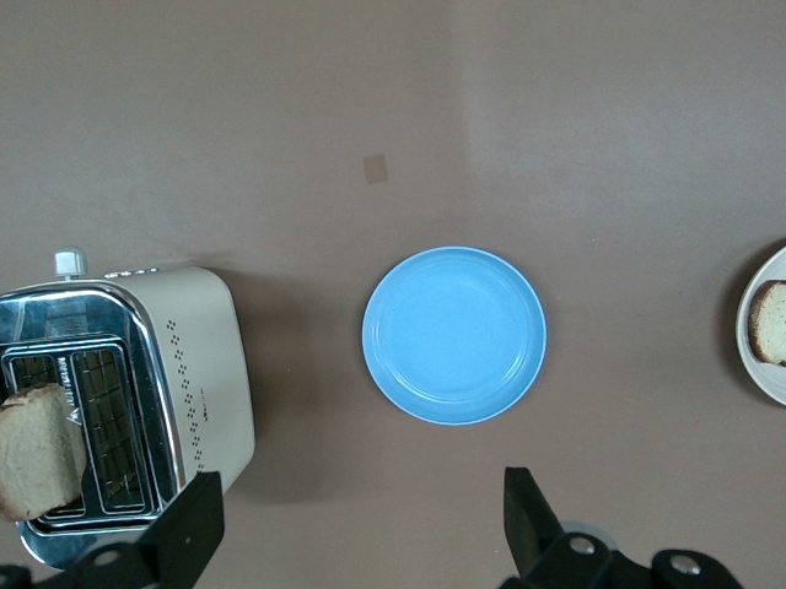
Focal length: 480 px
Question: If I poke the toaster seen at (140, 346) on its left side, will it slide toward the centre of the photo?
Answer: yes

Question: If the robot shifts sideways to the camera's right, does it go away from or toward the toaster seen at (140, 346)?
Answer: away from

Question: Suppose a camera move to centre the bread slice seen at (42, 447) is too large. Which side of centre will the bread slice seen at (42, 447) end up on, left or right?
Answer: right

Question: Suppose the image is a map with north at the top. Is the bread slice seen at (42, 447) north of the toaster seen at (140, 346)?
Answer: no

